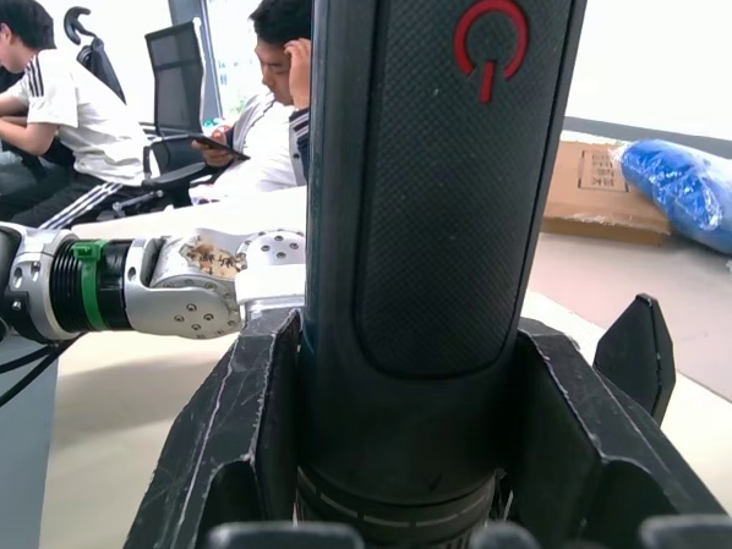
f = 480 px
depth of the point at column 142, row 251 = 272 mm
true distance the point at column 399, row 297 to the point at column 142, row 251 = 247 mm
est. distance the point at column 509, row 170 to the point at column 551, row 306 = 375 mm
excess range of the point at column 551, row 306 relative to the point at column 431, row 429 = 334 mm
